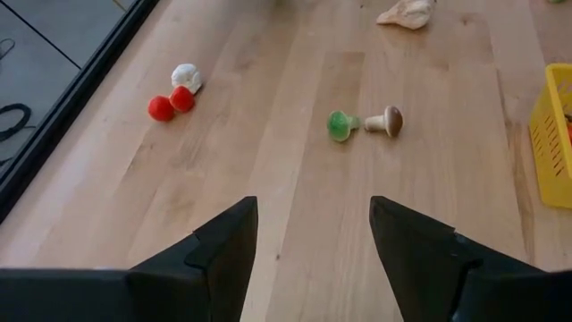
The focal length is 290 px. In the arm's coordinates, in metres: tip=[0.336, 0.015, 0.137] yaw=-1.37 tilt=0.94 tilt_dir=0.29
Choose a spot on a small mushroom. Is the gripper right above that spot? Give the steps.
Small mushroom: pixel (388, 122)
Going straight down, the gripper lands at: (323, 287)
Offset right in the picture ≈ 0.070 m
Offset up in the picture ≈ 0.139 m
Picture right, in the arm's axes = (cos(yaw), sin(yaw)) = (cos(-1.37), sin(-1.37)) = (0.199, -0.980)
Picture up, in the arm's axes = (-sin(yaw), cos(yaw)) = (0.980, 0.199)
Move = offset right × picture right + offset up × picture up = 0.070 × (0.199, -0.980) + 0.139 × (0.980, 0.199) = (0.150, -0.041) m
Target = tip + move = (0.336, 0.015) + (0.150, -0.041) = (0.486, -0.026) m
Distance to move = √(0.150² + (-0.041)²) = 0.156 m
Lined up (within 0.02 m)? 0.156 ≥ 0.02, so no
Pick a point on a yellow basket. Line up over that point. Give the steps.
Yellow basket: pixel (549, 132)
Going straight down, the gripper lands at: (323, 287)
Offset right in the picture ≈ 0.182 m
Offset up in the picture ≈ 0.099 m
Picture right, in the arm's axes = (cos(yaw), sin(yaw)) = (cos(-1.37), sin(-1.37)) = (0.199, -0.980)
Picture up, in the arm's axes = (-sin(yaw), cos(yaw)) = (0.980, 0.199)
Move = offset right × picture right + offset up × picture up = 0.182 × (0.199, -0.980) + 0.099 × (0.980, 0.199) = (0.133, -0.159) m
Target = tip + move = (0.336, 0.015) + (0.133, -0.159) = (0.469, -0.144) m
Distance to move = √(0.133² + (-0.159)²) = 0.207 m
Lined up before the move (within 0.02 m)? 0.207 ≥ 0.02, so no
